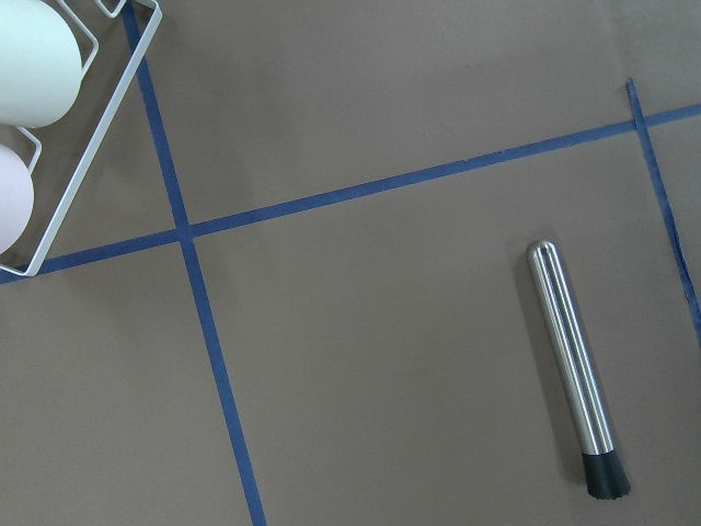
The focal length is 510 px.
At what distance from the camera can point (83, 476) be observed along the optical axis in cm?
36.8

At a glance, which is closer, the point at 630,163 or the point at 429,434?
the point at 429,434

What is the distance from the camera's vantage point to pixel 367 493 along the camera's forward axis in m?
0.40

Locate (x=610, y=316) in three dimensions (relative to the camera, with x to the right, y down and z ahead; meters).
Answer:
(0.221, 0.043, 0.433)

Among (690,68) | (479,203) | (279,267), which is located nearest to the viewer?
(279,267)

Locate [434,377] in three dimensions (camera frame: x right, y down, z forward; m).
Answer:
(0.067, 0.089, 0.409)

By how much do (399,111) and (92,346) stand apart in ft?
0.98

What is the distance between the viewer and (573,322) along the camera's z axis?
0.41m

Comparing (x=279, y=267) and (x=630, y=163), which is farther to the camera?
(x=630, y=163)

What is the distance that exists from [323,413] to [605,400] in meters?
0.24

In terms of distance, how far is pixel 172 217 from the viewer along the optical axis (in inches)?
15.33

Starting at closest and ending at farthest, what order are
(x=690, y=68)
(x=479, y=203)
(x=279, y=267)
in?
(x=279, y=267) < (x=479, y=203) < (x=690, y=68)

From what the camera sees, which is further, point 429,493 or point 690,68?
point 690,68

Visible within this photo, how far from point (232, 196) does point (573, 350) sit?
0.978ft

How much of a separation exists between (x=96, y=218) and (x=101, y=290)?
0.178 feet

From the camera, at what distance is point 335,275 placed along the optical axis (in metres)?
0.40

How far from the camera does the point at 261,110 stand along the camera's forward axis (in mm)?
404

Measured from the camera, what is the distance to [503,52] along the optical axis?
43.5cm

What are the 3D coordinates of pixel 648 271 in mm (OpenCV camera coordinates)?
(258, 5, 440)

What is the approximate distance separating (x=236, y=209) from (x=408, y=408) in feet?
0.68

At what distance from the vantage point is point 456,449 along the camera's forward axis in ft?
1.34

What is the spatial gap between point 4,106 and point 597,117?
0.44 m

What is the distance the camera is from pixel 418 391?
40.6 cm
